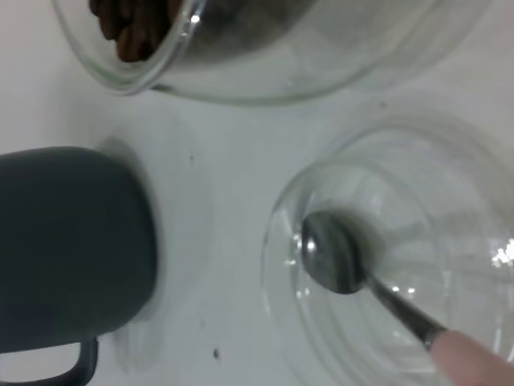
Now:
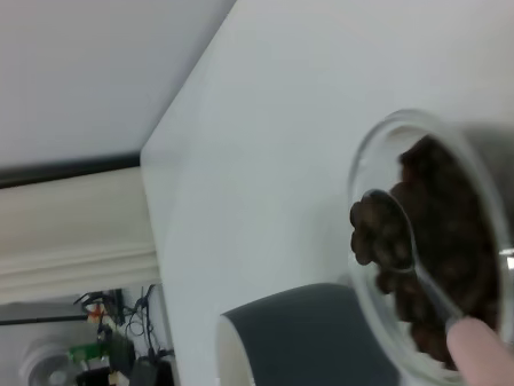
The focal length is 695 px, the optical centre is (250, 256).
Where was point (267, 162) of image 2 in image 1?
[4, 48]
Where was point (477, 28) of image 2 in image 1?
out of view
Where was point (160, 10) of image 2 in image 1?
out of view
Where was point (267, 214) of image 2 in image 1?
[8, 117]
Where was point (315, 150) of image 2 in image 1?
[51, 6]
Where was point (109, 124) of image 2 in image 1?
out of view
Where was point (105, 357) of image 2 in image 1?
out of view
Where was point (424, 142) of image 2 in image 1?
out of view
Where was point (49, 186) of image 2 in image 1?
out of view
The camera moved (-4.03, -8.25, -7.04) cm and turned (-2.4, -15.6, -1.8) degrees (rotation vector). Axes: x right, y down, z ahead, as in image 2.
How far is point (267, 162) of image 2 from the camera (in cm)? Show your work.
Match in image 1: (4, 48)
Lens distortion: small
With the camera's turn undone = (4, 48) rotated by (2.4, 15.6, 1.8) degrees = (208, 24)
Parallax in y = 24 - 162 = -138 px
Pixels from centre = 24 - 256 = -232 px
Depth = (focal length * move down - pixels from centre * move ahead) / parallax = (695 * (-8.25) - (-232) * (-7.04)) / (-138) = (-5733.75 - 1633.28) / (-138) = -7367.03 / (-138) = 53.4 cm
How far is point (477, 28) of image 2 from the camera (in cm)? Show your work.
Match in image 1: out of view, so can't triangulate
Estimated depth ~ 29.1 cm
